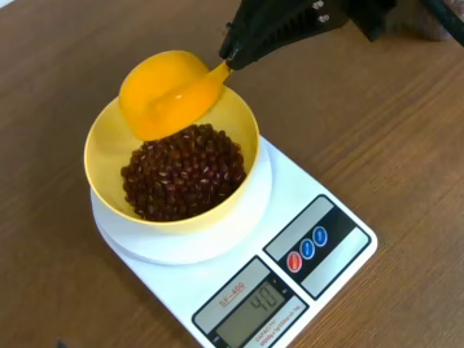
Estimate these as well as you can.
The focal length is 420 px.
the white scale distance from lens: 31 cm
real length of the bright yellow plastic scoop: 7 cm
the bright yellow plastic scoop grip opening: 4 cm
